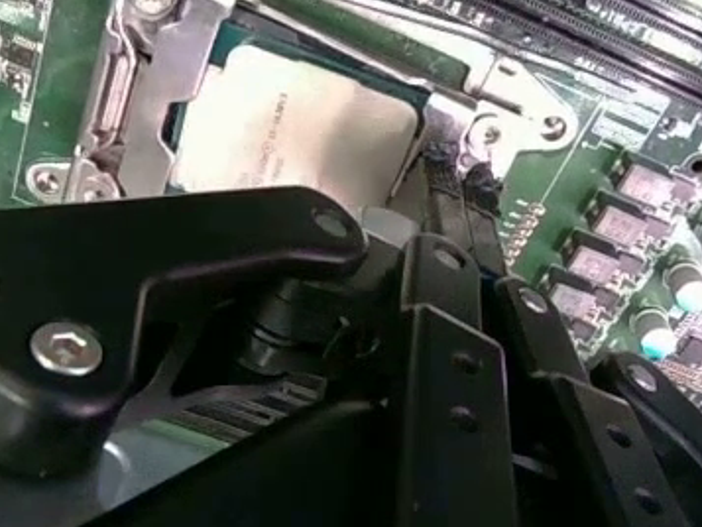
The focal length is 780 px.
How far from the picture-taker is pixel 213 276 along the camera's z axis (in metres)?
0.094

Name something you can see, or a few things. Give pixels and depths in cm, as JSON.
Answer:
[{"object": "cpu cover", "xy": [132, 63], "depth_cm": 15.2}]

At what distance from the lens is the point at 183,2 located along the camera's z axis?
5.72 inches

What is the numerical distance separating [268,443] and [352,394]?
1.9 cm

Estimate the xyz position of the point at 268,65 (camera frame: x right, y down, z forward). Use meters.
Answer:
(-0.015, -0.037, 0.146)

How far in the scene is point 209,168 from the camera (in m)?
0.159

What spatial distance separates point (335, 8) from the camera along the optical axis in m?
0.147

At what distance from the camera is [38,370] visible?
2.72 inches

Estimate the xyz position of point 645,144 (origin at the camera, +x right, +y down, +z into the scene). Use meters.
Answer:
(0.061, -0.025, 0.158)

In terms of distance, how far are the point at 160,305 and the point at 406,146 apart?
0.079 m

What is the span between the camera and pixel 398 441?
7.6 centimetres

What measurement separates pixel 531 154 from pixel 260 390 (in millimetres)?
84

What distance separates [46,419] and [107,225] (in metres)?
0.029

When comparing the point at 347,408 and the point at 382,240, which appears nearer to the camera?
the point at 347,408

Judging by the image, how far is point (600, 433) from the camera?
0.295ft

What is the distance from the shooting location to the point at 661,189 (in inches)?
6.12

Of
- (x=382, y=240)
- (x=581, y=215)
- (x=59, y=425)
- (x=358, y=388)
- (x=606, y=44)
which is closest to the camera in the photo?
(x=59, y=425)

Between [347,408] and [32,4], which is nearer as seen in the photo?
[347,408]
